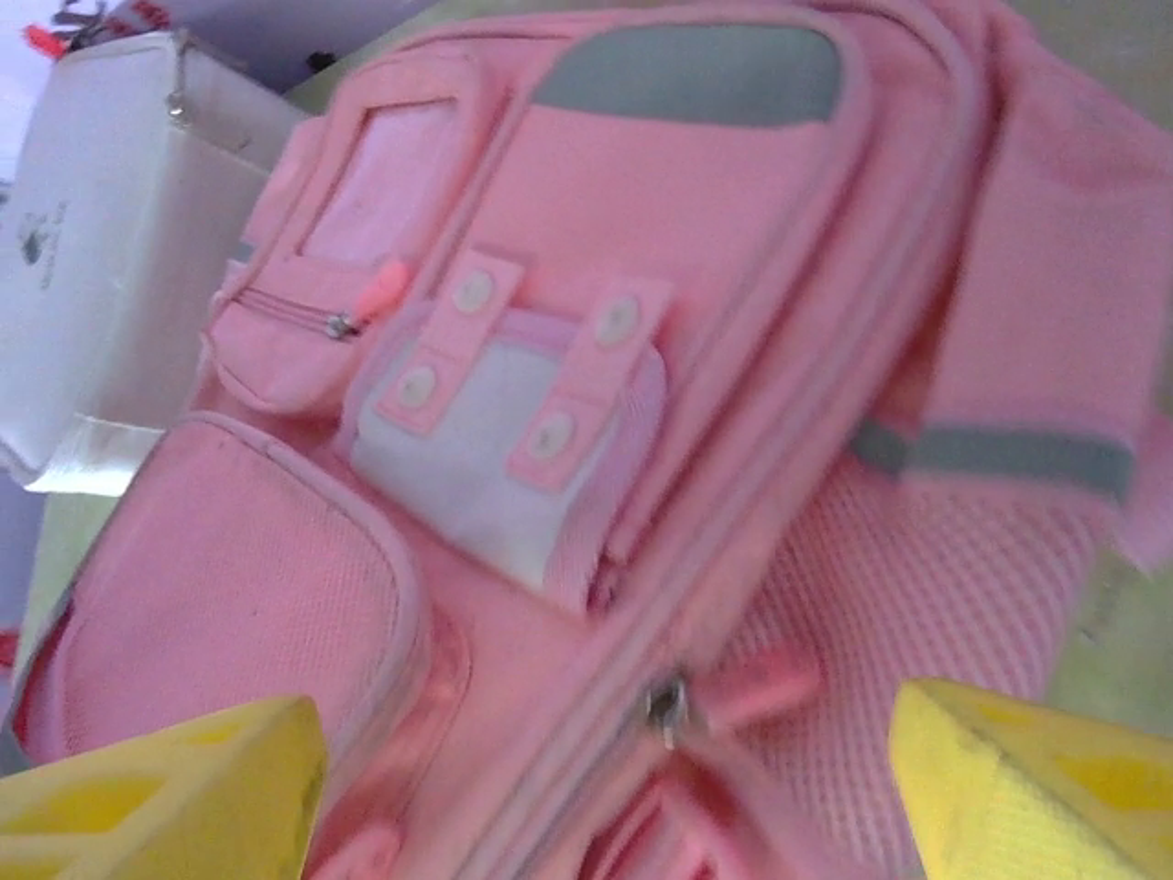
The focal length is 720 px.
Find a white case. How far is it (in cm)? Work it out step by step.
Pixel: (153, 147)
Opposite edges: (17, 479), (195, 49)
Size in the image = sqrt((195 - 17)**2 + (479 - 49)**2) = 465 px
Real size ~ 25.0 cm
Distance from the camera = focal length * real size / size in the image = 720 * 25.0 / 465 = 38.7 cm
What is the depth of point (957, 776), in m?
0.077
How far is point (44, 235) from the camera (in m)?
0.414
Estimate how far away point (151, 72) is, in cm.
37.2
